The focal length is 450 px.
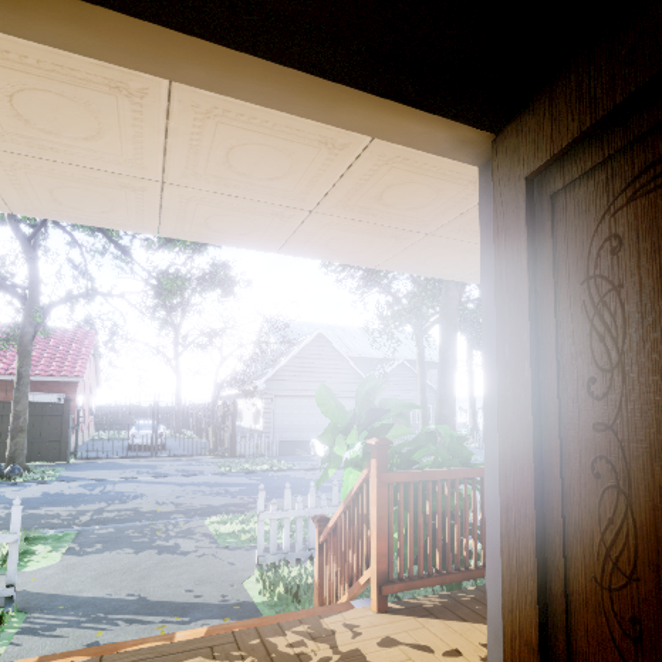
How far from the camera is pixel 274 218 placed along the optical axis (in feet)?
11.5

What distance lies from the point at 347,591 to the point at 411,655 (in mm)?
1122

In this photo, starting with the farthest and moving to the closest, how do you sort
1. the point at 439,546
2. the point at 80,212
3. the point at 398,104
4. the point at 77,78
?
the point at 80,212 → the point at 439,546 → the point at 77,78 → the point at 398,104

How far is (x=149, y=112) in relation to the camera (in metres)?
2.34

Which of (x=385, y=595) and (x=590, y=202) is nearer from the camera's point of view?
(x=590, y=202)

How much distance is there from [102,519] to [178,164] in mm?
9493

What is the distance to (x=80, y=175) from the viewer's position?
9.71ft

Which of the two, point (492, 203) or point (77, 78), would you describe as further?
point (77, 78)

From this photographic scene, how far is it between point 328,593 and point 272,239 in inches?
122

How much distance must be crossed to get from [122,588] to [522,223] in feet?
21.2

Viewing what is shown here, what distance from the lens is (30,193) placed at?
127 inches

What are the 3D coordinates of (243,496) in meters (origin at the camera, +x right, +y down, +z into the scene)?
(-2.38, 4.57, 12.26)

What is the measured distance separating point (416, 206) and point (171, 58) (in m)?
2.44

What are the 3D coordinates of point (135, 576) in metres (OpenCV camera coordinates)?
(-2.64, 3.33, 6.02)

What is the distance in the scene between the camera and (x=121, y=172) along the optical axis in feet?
9.56

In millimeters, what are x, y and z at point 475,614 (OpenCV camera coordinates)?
(981, 1930, 2912)

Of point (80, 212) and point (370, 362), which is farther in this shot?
point (370, 362)

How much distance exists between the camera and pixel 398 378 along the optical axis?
1288 inches

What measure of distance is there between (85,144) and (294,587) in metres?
5.00

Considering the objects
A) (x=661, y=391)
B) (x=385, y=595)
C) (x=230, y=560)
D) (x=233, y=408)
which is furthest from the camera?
(x=233, y=408)

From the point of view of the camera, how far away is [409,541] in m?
3.13

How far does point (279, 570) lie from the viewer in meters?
5.91

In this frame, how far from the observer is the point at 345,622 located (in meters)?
2.81
